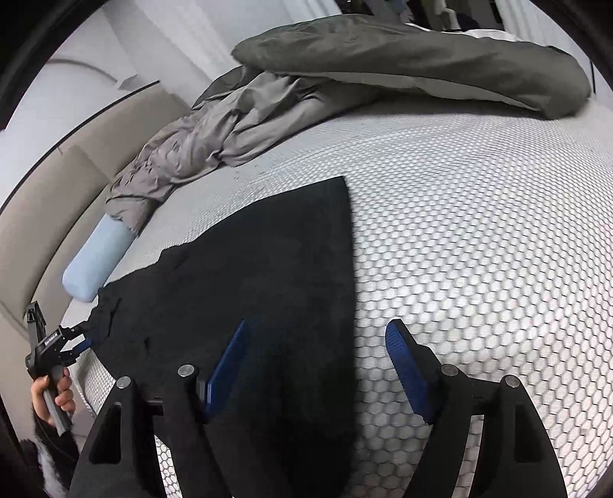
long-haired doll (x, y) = No long-haired doll in this image
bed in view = Yes
